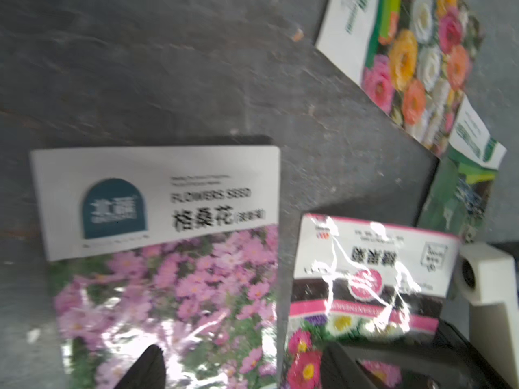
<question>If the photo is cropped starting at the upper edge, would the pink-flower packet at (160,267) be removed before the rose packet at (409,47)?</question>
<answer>No.</answer>
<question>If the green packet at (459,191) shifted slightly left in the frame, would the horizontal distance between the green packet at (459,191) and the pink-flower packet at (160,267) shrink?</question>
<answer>Yes.</answer>
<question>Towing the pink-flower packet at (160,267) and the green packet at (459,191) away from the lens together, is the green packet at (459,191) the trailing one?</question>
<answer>No.</answer>
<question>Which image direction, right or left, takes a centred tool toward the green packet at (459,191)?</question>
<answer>Right.</answer>
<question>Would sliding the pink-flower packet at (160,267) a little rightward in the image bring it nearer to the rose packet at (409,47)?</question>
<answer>Yes.</answer>
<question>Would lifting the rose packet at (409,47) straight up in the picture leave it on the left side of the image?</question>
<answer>No.</answer>
